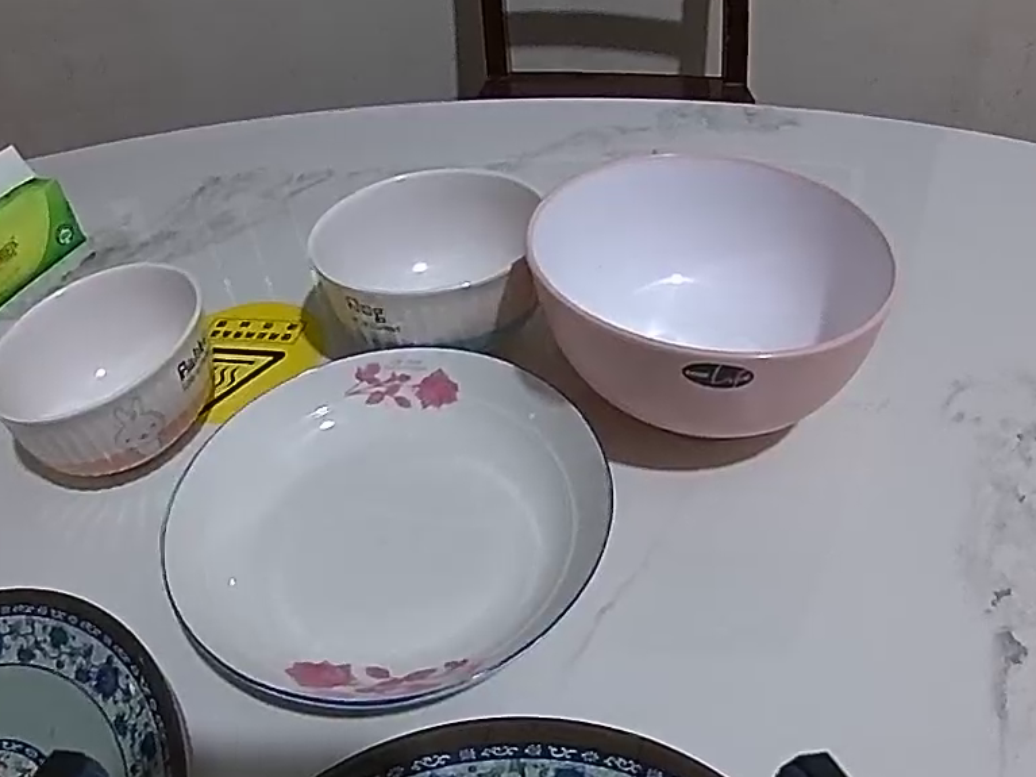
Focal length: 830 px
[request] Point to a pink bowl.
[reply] (711, 291)
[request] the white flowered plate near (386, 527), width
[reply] 17.0 cm.
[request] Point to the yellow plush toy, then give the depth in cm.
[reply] Not in this picture.
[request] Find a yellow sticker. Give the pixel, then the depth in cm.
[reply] (258, 365), 42.0 cm
